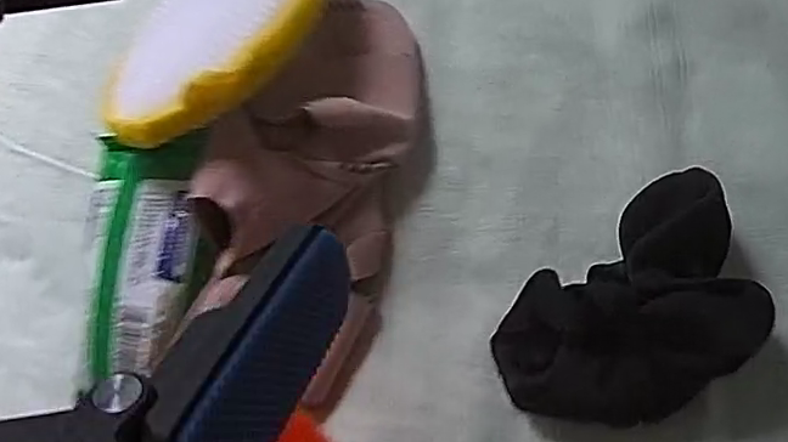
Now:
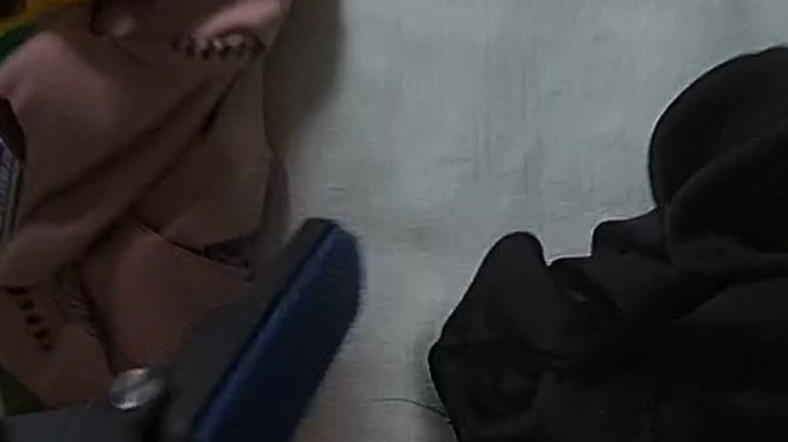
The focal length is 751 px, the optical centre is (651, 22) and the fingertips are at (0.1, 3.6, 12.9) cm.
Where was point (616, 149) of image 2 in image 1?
[603, 222]
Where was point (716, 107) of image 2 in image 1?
[657, 200]
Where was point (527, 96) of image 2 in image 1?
[549, 191]
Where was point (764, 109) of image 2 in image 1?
[680, 201]
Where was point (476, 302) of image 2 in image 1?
[520, 309]
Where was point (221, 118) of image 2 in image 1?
[359, 205]
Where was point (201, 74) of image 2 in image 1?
[354, 182]
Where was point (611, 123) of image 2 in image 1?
[600, 208]
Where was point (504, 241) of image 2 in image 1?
[536, 274]
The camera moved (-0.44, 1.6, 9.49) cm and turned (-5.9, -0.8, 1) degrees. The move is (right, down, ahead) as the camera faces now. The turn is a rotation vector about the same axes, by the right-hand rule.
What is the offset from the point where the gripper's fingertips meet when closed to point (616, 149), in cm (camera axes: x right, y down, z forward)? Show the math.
Match in image 1: (603, 222)
Lens distortion: small
Corrected for the turn = (603, 222) rotated by (5.9, 0.8, -1) degrees = (617, 142)
Parallax in y = 142 - 149 = -7 px, too small to triangulate
Depth by eye: about 13.5 cm
Right of the camera = (x - centre x) * depth / focal length = (616 - 651) * 13.5 / 751 = -0.6 cm
Down from the camera = (y - centre y) * depth / focal length = (149 - 22) * 13.5 / 751 = 2.3 cm
Offset = (right, down, depth) - fingertips = (-0.6, 2.3, 13.5) - (0.1, 3.6, 12.9) = (-0.7, -1.3, 0.6) cm
Is that point where the fingertips would close? maybe
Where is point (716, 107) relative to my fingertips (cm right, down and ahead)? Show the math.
Match in image 1: (657, 200)
Lens distortion: small
Corrected for the turn = (657, 200) rotated by (5.9, 0.8, -1) degrees = (670, 120)
Parallax in x = 670 - 716 = -46 px
Pixels from centre = 670 - 651 = 19 px
Depth = (focal length * move right - pixels from centre * move ahead) / parallax = (751 * (-0.44) - 19 * 9.49) / (-46) = (-330.44 - 180.31) / (-46) = -510.75 / (-46) = 11.1 cm
Right of the camera = (x - centre x) * depth / focal length = (716 - 651) * 11.1 / 751 = 1.0 cm
Down from the camera = (y - centre y) * depth / focal length = (107 - 22) * 11.1 / 751 = 1.3 cm
Offset = (right, down, depth) - fingertips = (1.0, 1.3, 11.1) - (0.1, 3.6, 12.9) = (0.9, -2.3, -1.8) cm
Is that point where the fingertips would close? no
